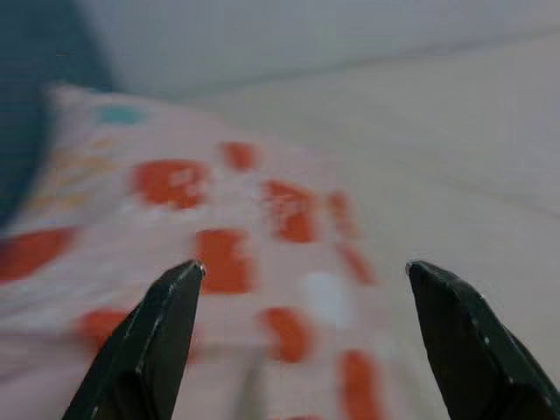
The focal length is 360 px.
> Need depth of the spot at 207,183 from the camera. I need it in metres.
Maybe 0.304 m.
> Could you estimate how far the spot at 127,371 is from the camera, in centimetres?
It's 6.7 cm away.
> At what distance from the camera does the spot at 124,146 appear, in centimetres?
I'd say 32.8 cm.
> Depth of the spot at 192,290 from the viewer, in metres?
Close to 0.104 m.
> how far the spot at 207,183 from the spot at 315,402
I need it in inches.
About 7.3 in.
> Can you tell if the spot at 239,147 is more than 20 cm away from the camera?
yes
